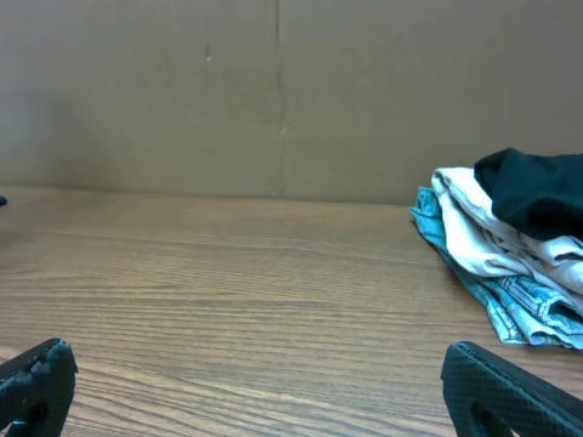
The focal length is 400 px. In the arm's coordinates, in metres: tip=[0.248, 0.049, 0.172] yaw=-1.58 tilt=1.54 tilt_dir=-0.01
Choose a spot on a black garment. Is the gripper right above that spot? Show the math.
Black garment: at (575, 198)
Going straight down, the gripper lands: below the picture
Gap right in the picture ~ 0.243 m
Gap up in the picture ~ 0.211 m
Picture right, in the arm's axes = (cos(yaw), sin(yaw)) = (cos(-1.58), sin(-1.58)) = (-0.009, -1.000)
Picture up, in the arm's axes = (-sin(yaw), cos(yaw)) = (1.000, -0.009)
Move = gap right * picture right + gap up * picture up = 0.243 * (-0.009, -1.000) + 0.211 * (1.000, -0.009) = (0.209, -0.245) m
Target = tip + move = (0.248, 0.049) + (0.209, -0.245) = (0.457, -0.196) m
Length of the move = sqrt(0.209**2 + (-0.245)**2) = 0.322 m
Lined up (within 0.02 m)? 0.322 >= 0.02, so no
